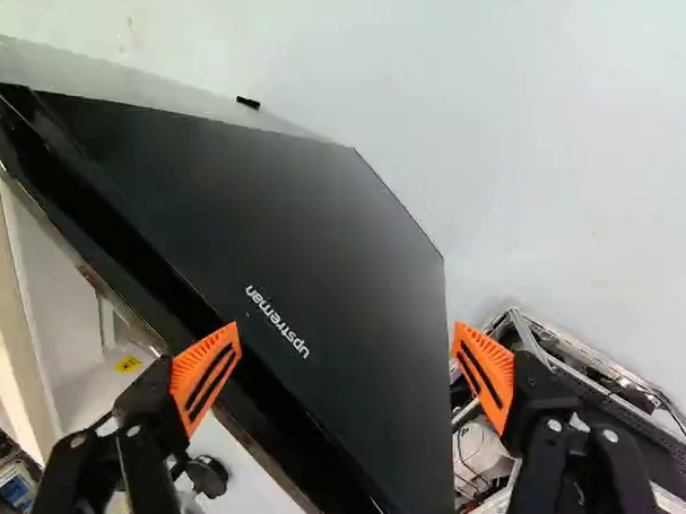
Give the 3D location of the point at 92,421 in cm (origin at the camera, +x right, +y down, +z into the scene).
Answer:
(-37.5, 24.6, 38.6)

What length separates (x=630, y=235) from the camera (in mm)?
693

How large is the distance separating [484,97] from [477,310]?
2.049ft

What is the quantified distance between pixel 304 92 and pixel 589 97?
76.0 centimetres

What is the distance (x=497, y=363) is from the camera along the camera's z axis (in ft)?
0.430

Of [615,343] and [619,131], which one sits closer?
[619,131]

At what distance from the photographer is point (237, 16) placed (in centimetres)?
86.0

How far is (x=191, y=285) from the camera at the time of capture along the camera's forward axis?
0.183 metres

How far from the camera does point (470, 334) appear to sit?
15.4cm

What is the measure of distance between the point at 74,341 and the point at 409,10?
0.975 m

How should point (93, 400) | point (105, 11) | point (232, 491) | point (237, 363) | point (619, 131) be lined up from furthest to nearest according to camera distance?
point (232, 491) > point (105, 11) > point (619, 131) > point (93, 400) > point (237, 363)

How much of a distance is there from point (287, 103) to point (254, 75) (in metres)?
0.142

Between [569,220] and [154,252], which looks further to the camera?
[569,220]

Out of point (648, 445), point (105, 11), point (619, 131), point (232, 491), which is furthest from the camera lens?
point (232, 491)

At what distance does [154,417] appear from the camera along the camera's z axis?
105mm

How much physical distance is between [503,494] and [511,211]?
67.2cm

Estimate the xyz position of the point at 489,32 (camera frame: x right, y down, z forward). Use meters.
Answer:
(0.364, -0.556, 0.674)

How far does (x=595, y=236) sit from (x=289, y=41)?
104.2cm

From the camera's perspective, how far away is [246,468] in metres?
1.616

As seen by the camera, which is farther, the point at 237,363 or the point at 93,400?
the point at 93,400

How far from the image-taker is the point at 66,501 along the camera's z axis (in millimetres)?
76

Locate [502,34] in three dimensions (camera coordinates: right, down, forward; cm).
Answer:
(39.2, -54.7, 66.7)

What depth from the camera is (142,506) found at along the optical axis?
0.075 metres
